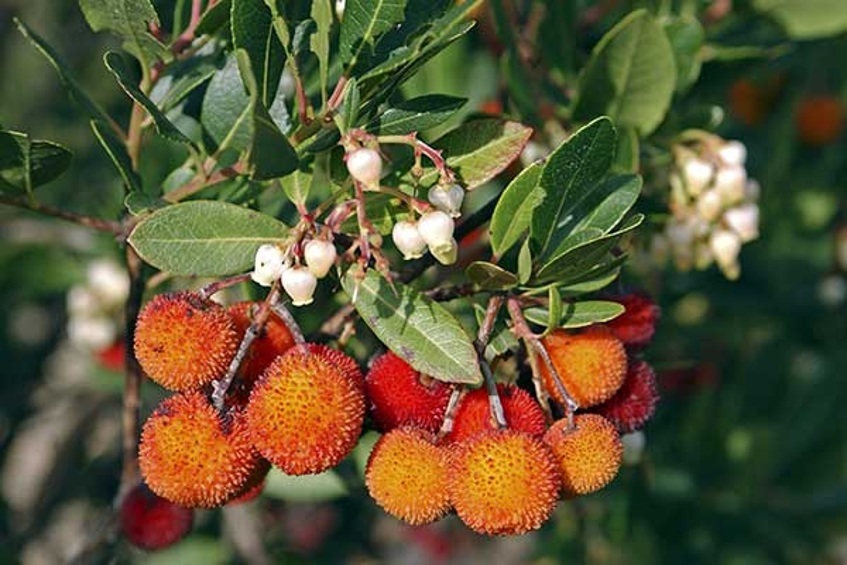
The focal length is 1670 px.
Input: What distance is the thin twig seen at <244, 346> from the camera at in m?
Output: 0.29
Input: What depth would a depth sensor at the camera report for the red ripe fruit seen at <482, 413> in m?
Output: 0.30
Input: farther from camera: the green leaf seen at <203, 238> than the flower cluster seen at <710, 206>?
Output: No
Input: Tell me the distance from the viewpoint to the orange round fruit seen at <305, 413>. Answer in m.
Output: 0.28
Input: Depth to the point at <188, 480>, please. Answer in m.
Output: 0.28
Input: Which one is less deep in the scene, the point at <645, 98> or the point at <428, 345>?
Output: point at <428, 345>
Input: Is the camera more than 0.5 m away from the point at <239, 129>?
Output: No
